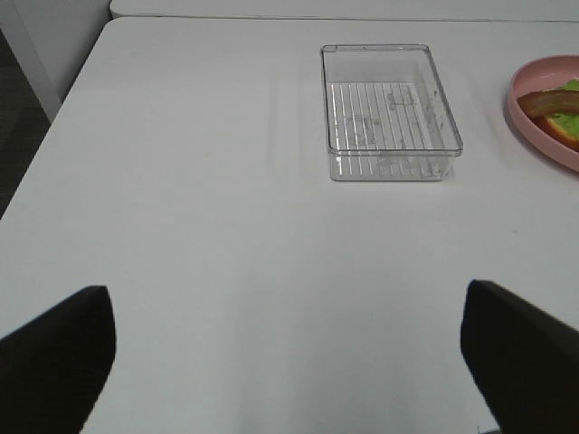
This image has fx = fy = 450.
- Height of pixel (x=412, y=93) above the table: 0.0 cm
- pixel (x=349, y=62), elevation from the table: 2.7 cm
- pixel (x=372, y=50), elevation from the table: 4.2 cm
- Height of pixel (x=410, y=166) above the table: 2.1 cm
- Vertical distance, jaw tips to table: 23.8 cm
